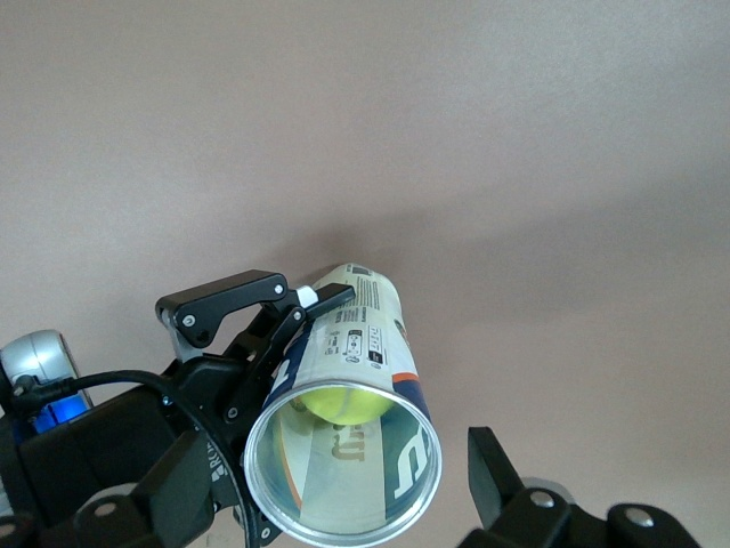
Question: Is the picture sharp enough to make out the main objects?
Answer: Yes, the main objects are in clear focus, though the lighting is a bit dim.

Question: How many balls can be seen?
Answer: Just one.

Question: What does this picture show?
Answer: A black robot gripper is holding a clear-ended can with a yellow-green tennis ball inside, against a plain greyish surface.

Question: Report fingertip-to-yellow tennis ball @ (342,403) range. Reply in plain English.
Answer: Straight-line range from the fingertips to the yellow tennis ball @ (342,403): 8.7 cm.

